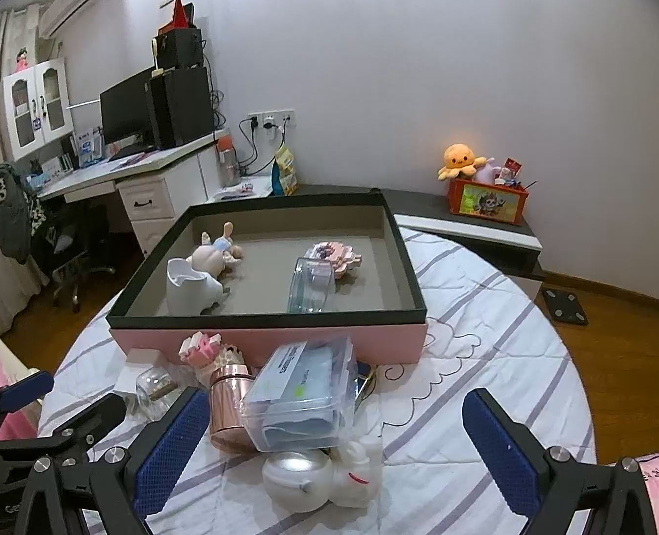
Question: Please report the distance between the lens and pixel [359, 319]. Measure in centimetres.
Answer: The distance between the lens and pixel [359, 319] is 21.4 cm.

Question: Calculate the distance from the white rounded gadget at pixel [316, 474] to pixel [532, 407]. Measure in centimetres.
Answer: The distance of the white rounded gadget at pixel [316, 474] from pixel [532, 407] is about 18.5 cm.

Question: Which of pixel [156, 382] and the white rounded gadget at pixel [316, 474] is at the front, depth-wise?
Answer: Weighing pixel [156, 382] against the white rounded gadget at pixel [316, 474] for camera distance, the nearer is the white rounded gadget at pixel [316, 474].

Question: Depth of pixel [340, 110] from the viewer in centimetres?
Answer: Pixel [340, 110] appears at a camera distance of 126.1 cm.

